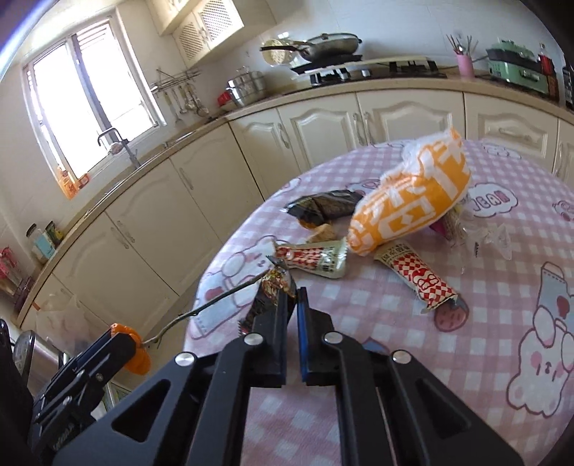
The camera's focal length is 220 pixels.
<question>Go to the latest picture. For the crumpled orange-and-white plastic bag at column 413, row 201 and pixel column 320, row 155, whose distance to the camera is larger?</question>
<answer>pixel column 320, row 155</answer>
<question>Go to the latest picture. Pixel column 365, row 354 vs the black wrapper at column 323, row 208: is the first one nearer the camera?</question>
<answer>yes</answer>
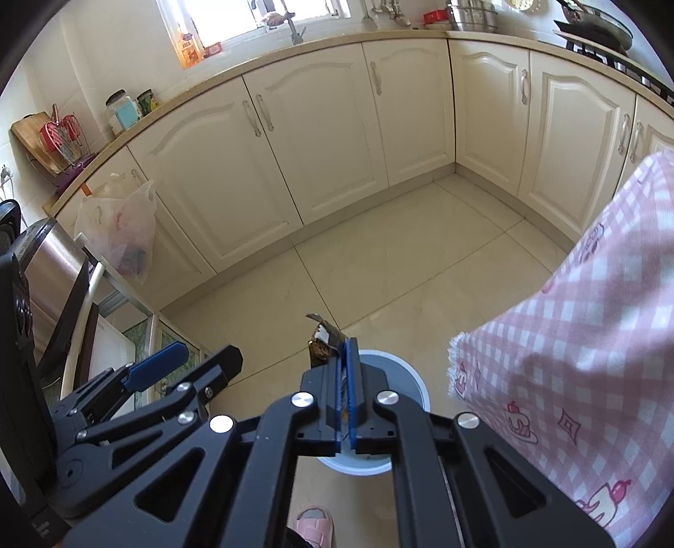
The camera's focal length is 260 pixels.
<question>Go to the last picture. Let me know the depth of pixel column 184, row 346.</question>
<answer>0.165 m</answer>
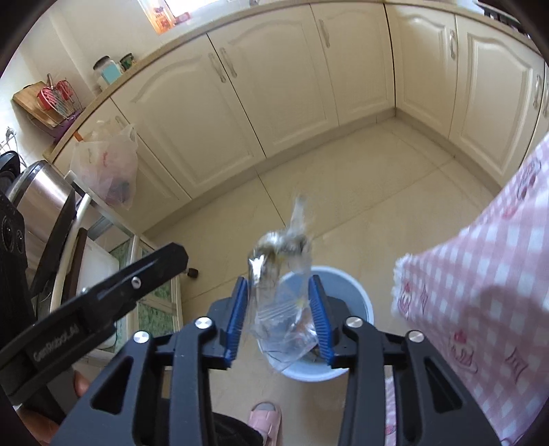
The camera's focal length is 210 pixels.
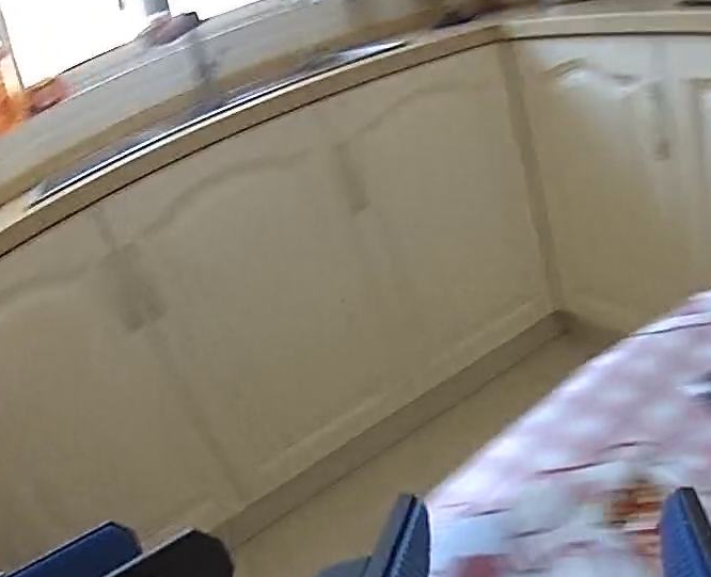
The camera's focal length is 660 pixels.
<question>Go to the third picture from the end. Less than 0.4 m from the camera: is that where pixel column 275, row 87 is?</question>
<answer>no</answer>
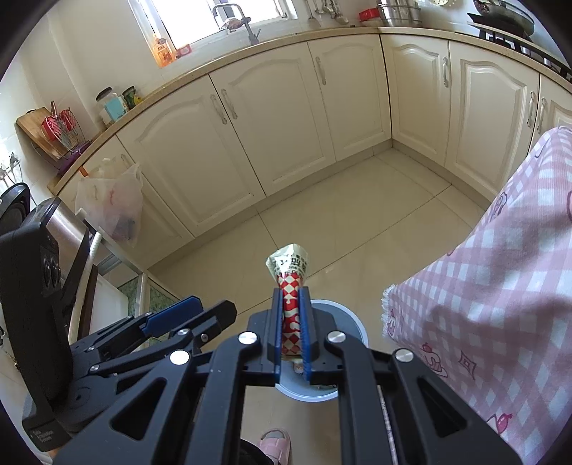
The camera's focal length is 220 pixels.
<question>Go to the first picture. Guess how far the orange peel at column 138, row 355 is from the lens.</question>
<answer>0.110 m</answer>
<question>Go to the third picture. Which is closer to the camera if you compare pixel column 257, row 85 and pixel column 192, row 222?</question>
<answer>pixel column 257, row 85</answer>
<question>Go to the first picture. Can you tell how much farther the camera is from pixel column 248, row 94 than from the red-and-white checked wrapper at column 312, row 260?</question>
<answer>1.095 m</answer>
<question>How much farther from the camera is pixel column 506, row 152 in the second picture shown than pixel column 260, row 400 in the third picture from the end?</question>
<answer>0.316 m</answer>
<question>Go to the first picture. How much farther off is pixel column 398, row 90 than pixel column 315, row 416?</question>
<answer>0.461 m</answer>
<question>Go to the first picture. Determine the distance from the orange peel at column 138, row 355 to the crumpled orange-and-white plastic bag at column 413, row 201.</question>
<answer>0.220 m</answer>
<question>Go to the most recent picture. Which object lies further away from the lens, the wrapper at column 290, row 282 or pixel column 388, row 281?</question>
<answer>pixel column 388, row 281</answer>
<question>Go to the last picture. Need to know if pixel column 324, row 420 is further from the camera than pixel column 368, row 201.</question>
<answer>no</answer>
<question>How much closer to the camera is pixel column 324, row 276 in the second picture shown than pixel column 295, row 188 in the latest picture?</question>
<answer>0.157 m</answer>
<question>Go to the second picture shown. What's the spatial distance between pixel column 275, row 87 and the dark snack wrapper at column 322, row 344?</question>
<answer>0.852 m</answer>
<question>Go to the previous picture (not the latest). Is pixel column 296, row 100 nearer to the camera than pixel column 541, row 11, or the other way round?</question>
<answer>pixel column 296, row 100</answer>
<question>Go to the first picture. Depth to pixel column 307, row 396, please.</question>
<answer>0.114 m</answer>
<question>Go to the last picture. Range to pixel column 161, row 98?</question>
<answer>0.590 m</answer>
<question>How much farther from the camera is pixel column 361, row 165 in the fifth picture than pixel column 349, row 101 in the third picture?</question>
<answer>0.298 m</answer>
